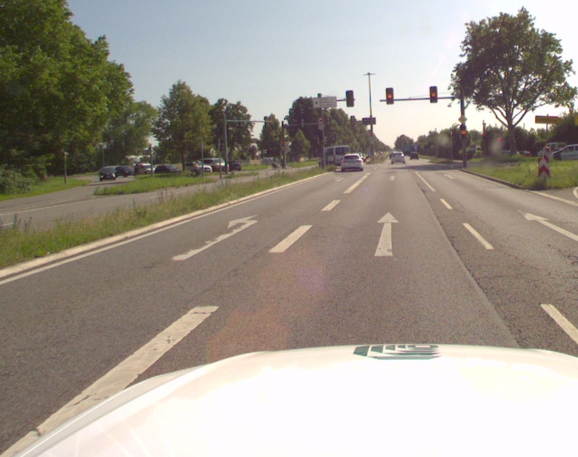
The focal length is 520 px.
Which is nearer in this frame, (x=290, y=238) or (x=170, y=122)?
(x=290, y=238)

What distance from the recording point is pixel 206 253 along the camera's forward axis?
8.93 metres

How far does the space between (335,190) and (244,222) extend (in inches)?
393

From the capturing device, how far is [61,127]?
139ft

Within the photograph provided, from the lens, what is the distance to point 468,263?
6.89 m

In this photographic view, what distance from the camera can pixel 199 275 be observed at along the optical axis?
24.0 feet

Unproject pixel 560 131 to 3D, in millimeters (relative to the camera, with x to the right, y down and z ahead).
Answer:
(35642, -12107, 61665)

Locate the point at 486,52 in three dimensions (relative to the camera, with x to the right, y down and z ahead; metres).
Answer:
(20.18, -17.44, 48.15)

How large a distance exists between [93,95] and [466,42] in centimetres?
3684

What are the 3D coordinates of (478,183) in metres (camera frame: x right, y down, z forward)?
(8.86, -1.98, 22.90)

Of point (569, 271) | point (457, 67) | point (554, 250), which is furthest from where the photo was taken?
point (457, 67)

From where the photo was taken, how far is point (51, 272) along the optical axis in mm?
8185

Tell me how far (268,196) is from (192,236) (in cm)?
886

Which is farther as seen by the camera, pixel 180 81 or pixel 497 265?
pixel 180 81

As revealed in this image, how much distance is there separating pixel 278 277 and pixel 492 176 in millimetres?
21935

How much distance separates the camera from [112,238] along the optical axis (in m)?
10.8

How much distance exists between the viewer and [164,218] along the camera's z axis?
43.3 ft

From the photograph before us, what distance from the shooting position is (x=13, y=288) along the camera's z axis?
23.7 feet

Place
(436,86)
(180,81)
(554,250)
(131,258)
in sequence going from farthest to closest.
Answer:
(180,81) → (436,86) → (131,258) → (554,250)

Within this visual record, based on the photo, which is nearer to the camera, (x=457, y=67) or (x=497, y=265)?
(x=497, y=265)

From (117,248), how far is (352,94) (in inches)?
1383

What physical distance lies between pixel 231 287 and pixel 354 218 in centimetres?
650

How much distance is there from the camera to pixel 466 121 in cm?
4091
